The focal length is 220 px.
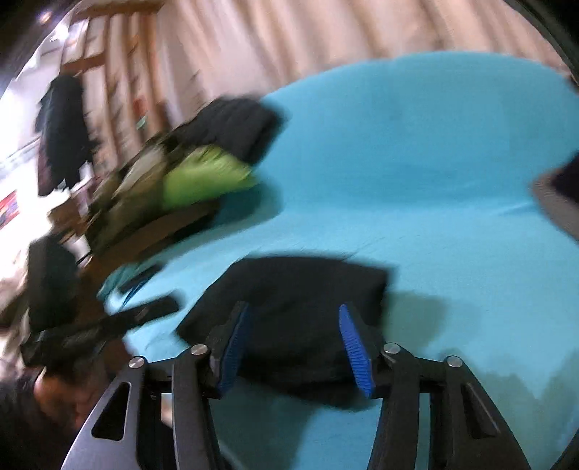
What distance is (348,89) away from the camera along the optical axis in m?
0.547

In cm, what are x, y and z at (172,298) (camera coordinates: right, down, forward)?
(-11.6, 4.9, 18.5)

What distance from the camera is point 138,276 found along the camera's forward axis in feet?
1.651

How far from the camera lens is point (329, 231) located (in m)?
0.542

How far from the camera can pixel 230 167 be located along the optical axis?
0.724 meters

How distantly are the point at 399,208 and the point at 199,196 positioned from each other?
25.18 inches

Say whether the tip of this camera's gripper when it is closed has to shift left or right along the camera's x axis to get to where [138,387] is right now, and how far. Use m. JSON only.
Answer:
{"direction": "left", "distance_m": 0.057}

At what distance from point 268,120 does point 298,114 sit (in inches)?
4.17

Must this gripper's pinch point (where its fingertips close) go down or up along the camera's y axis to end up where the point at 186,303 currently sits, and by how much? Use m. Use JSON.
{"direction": "down", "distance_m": 0.069}

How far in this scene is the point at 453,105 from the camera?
401 millimetres

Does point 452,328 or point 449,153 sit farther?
point 449,153

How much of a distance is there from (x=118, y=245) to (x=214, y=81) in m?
1.048

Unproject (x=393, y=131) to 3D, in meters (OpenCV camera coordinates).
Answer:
(0.279, -0.324, 0.524)

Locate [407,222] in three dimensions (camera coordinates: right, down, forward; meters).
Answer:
(0.269, -0.057, 0.480)

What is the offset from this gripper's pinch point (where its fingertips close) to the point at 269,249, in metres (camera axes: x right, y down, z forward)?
(-0.059, -0.030, 0.383)

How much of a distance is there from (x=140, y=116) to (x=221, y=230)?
136.4 centimetres

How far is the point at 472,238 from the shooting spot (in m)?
0.339

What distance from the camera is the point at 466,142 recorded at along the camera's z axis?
0.418 meters

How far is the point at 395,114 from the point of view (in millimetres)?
503

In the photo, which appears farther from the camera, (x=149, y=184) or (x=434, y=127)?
(x=149, y=184)

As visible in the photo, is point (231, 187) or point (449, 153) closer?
point (449, 153)

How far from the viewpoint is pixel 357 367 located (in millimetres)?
81

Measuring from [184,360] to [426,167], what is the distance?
2.127ft

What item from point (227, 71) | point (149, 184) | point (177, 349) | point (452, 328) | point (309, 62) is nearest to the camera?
point (452, 328)

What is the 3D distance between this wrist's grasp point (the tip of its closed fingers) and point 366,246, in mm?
329

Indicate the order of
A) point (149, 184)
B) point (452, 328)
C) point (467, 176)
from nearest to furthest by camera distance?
point (452, 328), point (467, 176), point (149, 184)

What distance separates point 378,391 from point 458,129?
660 millimetres
